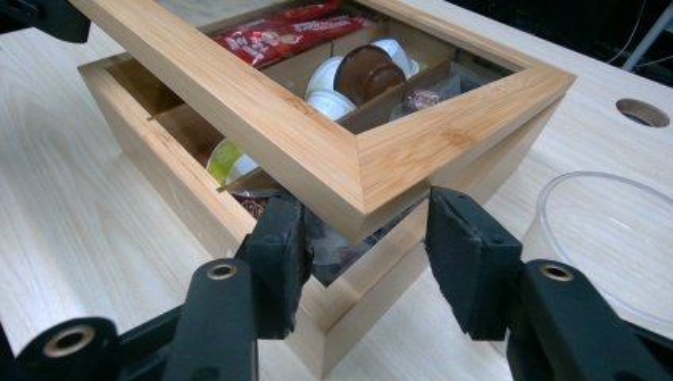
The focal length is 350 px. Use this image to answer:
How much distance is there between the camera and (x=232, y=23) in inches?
10.23

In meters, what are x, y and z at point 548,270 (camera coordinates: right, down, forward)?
(0.041, 0.016, 0.066)

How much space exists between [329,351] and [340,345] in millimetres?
16

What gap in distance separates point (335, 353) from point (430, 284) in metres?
0.085

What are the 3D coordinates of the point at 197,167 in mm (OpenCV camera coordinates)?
(-67, -11, 166)

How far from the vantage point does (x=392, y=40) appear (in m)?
0.272

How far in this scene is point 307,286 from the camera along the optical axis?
0.131 meters

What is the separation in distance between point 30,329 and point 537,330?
0.785ft

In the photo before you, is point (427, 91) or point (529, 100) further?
point (427, 91)

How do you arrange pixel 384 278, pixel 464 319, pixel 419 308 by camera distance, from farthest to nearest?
1. pixel 419 308
2. pixel 384 278
3. pixel 464 319

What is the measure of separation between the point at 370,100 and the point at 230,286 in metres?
0.171

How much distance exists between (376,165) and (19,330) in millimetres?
217

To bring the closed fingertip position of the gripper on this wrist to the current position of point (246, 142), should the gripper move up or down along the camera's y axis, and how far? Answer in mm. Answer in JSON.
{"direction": "up", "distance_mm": 20}

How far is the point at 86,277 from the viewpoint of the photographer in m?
0.205

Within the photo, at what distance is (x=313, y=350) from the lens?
148 mm

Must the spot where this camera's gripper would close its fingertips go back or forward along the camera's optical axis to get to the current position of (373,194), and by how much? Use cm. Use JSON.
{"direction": "back", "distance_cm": 2.9}

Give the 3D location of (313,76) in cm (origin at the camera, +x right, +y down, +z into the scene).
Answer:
(-1.7, -8.5, 25.9)

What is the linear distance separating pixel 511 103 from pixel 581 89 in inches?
11.29

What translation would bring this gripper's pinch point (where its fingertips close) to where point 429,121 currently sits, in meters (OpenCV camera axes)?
(0.026, -0.032, 0.015)

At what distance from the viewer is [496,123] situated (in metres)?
0.151

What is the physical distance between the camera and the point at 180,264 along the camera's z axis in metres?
0.214

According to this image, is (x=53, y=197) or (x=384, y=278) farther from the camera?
(x=53, y=197)

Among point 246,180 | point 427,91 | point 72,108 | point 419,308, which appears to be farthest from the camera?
point 72,108

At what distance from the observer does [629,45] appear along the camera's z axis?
1.737 metres

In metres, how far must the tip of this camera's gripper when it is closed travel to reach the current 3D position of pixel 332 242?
0.055

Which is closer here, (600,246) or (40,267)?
(600,246)

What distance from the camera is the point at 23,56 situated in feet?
1.159
